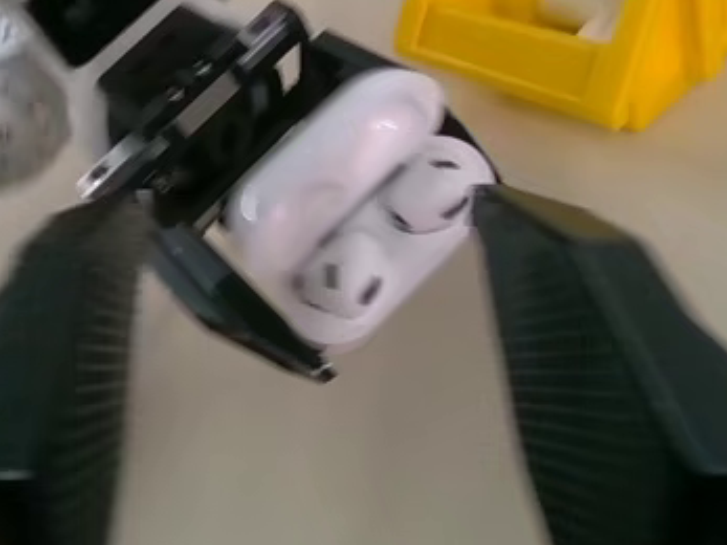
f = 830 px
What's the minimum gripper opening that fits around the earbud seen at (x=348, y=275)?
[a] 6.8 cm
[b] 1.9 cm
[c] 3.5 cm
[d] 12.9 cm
b
